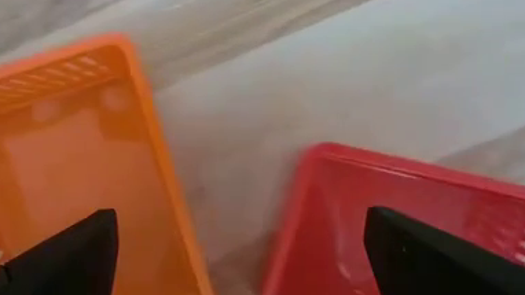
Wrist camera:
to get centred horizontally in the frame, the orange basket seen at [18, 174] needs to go right.
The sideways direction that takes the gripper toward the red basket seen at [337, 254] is right.
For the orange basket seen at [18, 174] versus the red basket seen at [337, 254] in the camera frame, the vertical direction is up.
